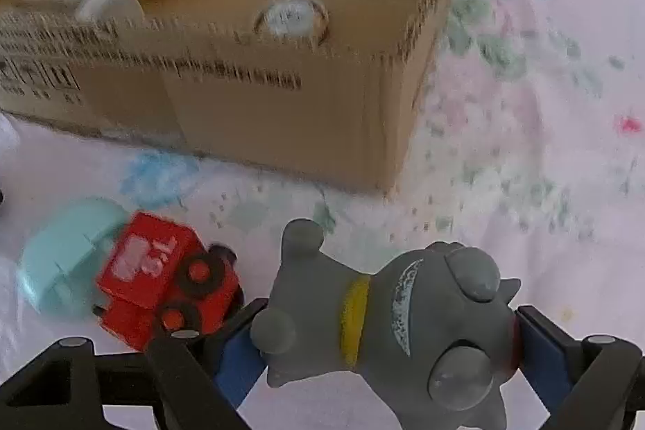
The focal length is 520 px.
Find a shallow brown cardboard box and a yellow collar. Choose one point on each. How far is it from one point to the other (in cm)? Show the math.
Shallow brown cardboard box: pixel (187, 78), depth ≈ 18.6 cm
Yellow collar: pixel (352, 312), depth ≈ 12.3 cm
Difference across the image ≈ 10.2 cm
Depth difference = 18.6 - 12.3 = 6.3 cm
Total distance = sqrt(difference across the image^2 + depth difference^2) = sqrt(10.2^2 + 6.3^2) = 12.0 cm
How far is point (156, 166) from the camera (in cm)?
23.0
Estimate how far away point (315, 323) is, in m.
0.12
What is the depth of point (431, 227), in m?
0.22
